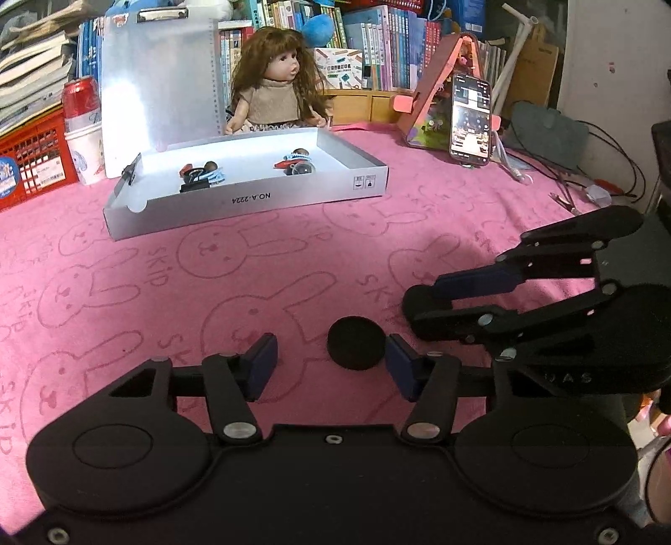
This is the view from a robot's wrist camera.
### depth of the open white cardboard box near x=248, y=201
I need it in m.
Close to 0.289 meters.

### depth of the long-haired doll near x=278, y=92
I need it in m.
Close to 0.490 meters.

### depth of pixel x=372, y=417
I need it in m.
Close to 0.141 meters.

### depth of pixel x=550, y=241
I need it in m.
Close to 0.160 meters.

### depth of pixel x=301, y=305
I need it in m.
Close to 0.202 meters.

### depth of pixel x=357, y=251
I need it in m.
Close to 0.256 meters.

